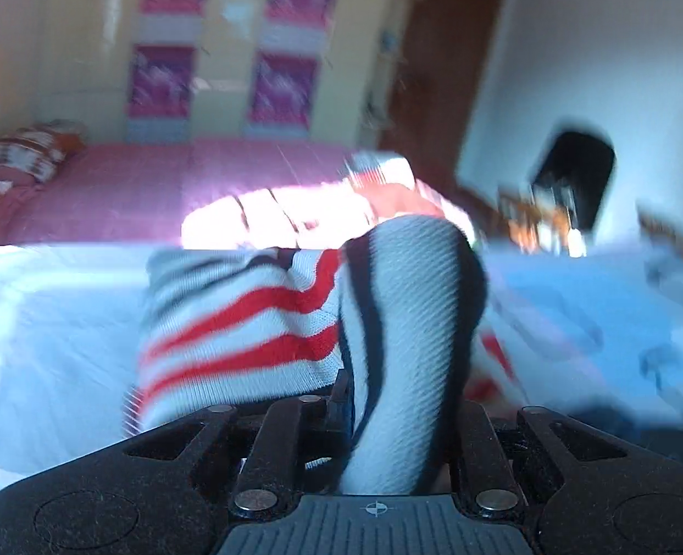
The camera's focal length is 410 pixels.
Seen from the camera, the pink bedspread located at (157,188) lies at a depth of 1.29 m.
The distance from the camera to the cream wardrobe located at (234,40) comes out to 2.03 m.
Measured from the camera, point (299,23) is 2.08 m away.
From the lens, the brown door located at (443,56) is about 2.93 m away.
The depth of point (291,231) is 1.04 m.
